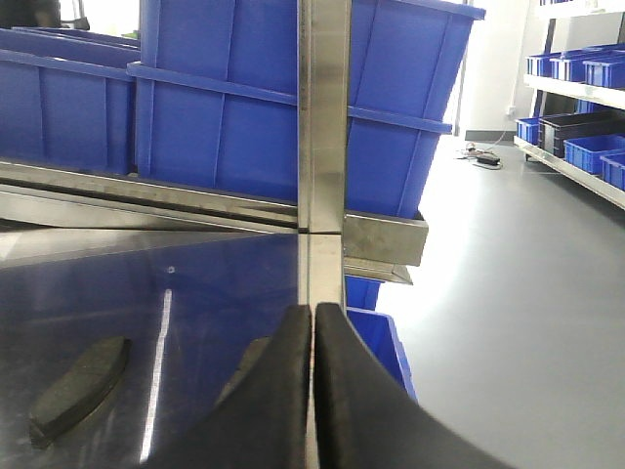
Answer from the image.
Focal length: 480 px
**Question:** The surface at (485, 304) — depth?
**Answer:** About 2.291 meters.

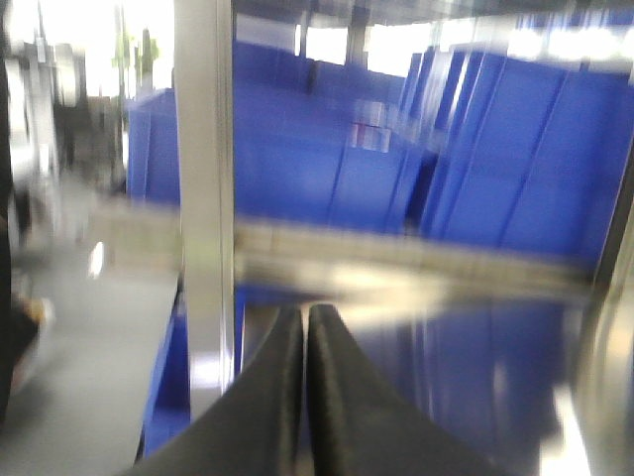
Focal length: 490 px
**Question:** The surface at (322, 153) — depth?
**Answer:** About 0.748 meters.

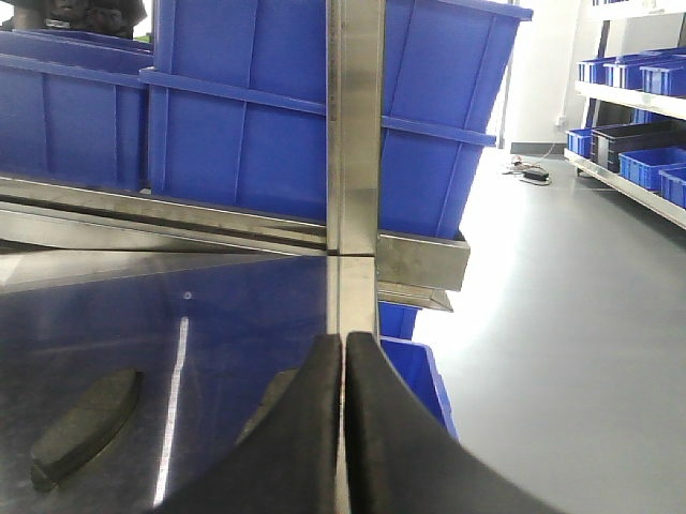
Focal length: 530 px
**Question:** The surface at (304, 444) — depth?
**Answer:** About 0.074 meters.

